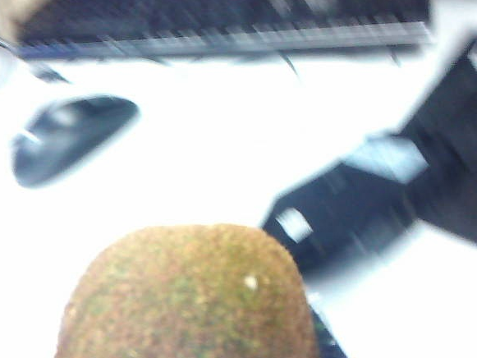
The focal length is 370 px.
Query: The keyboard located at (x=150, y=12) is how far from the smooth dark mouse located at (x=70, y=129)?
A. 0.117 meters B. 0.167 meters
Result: B. 0.167 meters
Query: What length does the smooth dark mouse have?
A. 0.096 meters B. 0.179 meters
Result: A. 0.096 meters
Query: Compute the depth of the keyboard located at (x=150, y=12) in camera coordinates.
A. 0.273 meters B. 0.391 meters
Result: B. 0.391 meters
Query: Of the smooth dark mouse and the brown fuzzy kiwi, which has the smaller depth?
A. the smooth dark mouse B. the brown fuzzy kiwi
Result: B. the brown fuzzy kiwi
